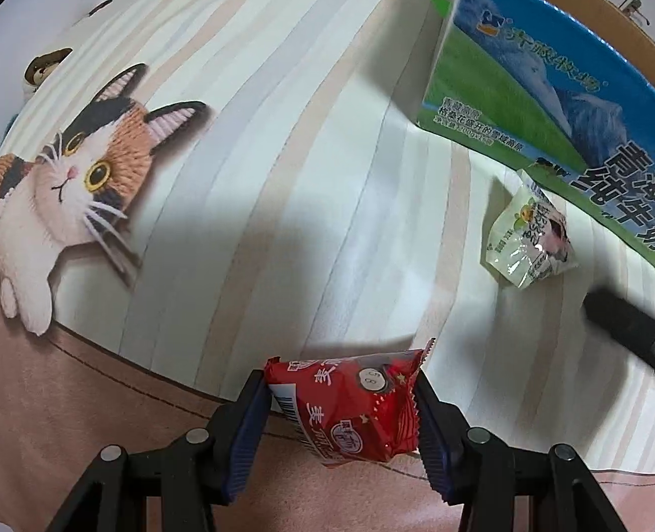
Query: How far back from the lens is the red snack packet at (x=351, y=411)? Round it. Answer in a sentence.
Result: In camera coordinates, the red snack packet at (x=351, y=411) has a depth of 4 inches.
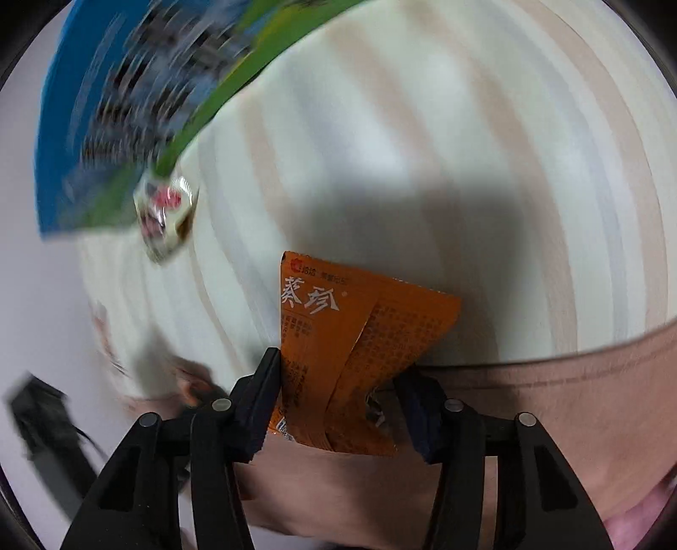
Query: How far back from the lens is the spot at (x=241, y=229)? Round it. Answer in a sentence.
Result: In camera coordinates, the spot at (x=241, y=229) has a depth of 5 inches.
